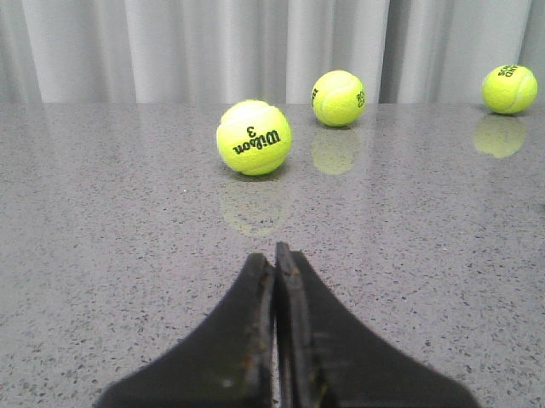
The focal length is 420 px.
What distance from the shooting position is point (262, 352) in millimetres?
77

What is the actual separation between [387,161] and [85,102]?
0.47 m

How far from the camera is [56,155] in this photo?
433 mm

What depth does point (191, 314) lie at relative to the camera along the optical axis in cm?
21.9

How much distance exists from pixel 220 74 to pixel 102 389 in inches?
19.98

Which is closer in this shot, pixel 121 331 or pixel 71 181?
pixel 121 331

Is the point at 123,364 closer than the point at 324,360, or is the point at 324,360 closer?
the point at 324,360

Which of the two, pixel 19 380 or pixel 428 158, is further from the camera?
pixel 428 158

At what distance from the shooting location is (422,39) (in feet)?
1.97

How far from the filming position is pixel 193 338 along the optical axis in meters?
0.07

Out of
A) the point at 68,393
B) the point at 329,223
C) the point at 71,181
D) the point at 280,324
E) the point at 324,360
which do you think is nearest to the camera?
the point at 324,360

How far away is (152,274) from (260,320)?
0.18 meters

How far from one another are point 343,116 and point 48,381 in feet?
1.31

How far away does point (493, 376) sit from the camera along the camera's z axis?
18.4cm

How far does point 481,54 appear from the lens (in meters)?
0.62

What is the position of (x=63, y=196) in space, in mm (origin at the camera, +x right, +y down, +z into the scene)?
(-171, 8, 345)

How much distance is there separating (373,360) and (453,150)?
425mm

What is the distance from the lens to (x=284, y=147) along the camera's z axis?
0.36 metres

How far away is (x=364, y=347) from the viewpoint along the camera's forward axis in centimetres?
6.7

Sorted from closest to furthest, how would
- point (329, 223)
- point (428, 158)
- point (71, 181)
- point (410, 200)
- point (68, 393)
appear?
point (68, 393)
point (329, 223)
point (410, 200)
point (71, 181)
point (428, 158)

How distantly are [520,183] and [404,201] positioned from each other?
115mm

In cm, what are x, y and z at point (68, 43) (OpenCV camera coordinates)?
(-29.0, -20.4, 60.2)

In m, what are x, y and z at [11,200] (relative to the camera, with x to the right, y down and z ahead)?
(-0.210, 0.011, 0.340)
